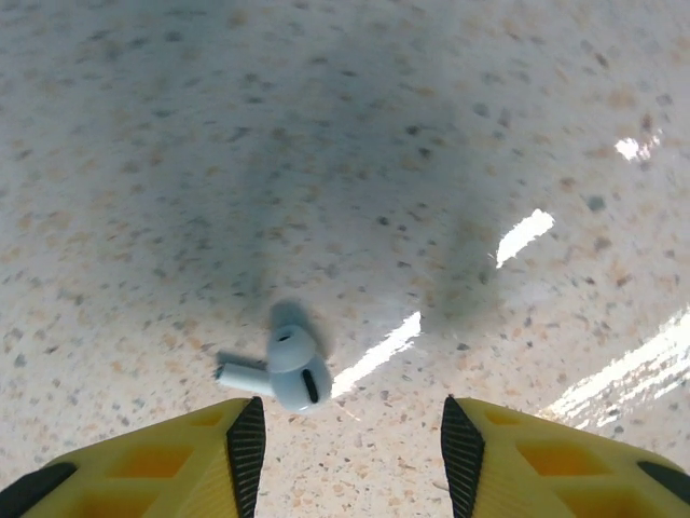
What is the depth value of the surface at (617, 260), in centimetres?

9.8 cm

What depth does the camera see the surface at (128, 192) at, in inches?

3.9 in

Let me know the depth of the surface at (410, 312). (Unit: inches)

4.2 in

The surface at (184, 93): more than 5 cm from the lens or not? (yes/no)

yes

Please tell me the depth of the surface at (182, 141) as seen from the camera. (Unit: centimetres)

9.4 cm

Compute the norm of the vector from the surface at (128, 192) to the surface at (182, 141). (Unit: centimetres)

1.9 cm

